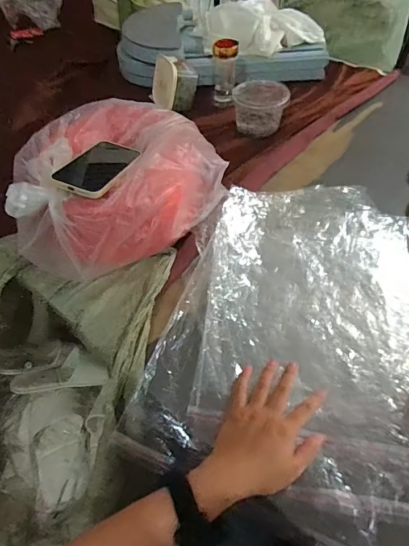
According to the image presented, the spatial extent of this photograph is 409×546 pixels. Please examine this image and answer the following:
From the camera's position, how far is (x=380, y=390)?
479 millimetres

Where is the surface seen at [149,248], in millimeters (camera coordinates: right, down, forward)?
(-86, -38, 572)

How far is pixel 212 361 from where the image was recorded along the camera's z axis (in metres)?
0.498

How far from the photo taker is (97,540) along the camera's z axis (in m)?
0.349

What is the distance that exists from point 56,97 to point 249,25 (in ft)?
1.994

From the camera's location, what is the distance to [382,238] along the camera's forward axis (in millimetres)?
618

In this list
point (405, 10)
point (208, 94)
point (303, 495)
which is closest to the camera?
point (303, 495)

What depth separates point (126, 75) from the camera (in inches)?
38.18

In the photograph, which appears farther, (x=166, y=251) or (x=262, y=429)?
(x=166, y=251)

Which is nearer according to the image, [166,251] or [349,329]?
[349,329]

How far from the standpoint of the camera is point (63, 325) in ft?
2.682

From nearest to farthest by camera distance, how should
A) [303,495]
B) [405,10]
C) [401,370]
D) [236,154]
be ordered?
[303,495] < [401,370] < [236,154] < [405,10]

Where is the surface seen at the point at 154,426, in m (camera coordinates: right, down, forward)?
(-0.062, 0.187, 0.458)

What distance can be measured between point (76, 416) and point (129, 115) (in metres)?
0.579

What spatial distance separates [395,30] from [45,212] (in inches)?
43.66

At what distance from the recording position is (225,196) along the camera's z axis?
633 mm

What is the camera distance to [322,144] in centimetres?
78.2

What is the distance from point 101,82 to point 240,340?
1.141 meters

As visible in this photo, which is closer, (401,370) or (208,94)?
(401,370)

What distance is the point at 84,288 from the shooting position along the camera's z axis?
57.0cm

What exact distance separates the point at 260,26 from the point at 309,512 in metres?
0.913

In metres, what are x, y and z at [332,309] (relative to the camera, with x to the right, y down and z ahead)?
(0.177, 0.051, 0.545)

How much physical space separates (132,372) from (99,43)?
3.976 ft
